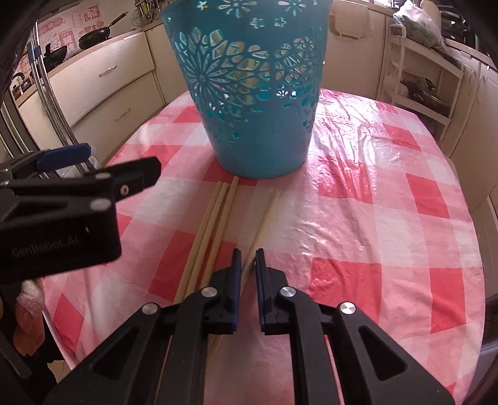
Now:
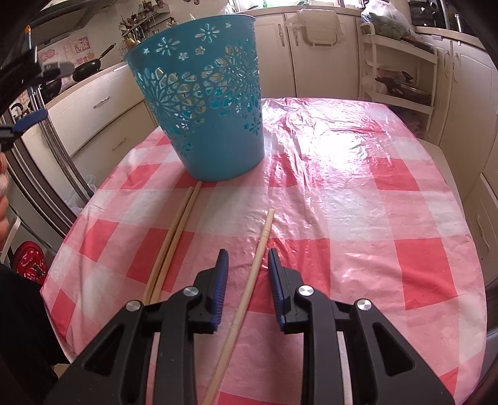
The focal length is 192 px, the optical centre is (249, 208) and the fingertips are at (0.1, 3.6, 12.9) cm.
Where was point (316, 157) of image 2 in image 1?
[362, 166]
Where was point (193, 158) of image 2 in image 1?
[235, 150]
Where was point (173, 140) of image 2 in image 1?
[212, 126]
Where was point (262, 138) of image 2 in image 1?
[311, 135]
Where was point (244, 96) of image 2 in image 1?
[311, 89]
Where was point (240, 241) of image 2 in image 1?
[293, 260]
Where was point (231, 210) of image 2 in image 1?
[279, 219]
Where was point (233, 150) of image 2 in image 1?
[285, 148]
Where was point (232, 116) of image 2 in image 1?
[295, 110]
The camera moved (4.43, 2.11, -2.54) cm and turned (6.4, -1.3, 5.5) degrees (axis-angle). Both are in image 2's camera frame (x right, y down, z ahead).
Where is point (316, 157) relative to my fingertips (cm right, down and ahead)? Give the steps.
Match in image 1: (362, 166)
Lens distortion: too large to triangulate
Depth ≈ 20.0 cm
Right of the camera ≈ 7.5 cm
Down from the camera ≈ -5.7 cm
From the fingertips = (right, down, depth) − fingertips = (7.5, -5.7, 20.0) − (0.1, 3.6, 12.9) = (7.4, -9.3, 7.1) cm
Is that point where the fingertips would close? no
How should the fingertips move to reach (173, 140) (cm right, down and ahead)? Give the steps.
Match in image 1: (212, 126)
Lens distortion: too large to triangulate
Depth ≈ 17.4 cm
Right of the camera ≈ -7.6 cm
Down from the camera ≈ -6.8 cm
From the fingertips = (right, down, depth) − fingertips = (-7.6, -6.8, 17.4) − (0.1, 3.6, 12.9) = (-7.7, -10.4, 4.5) cm
Is that point where the fingertips would close? no
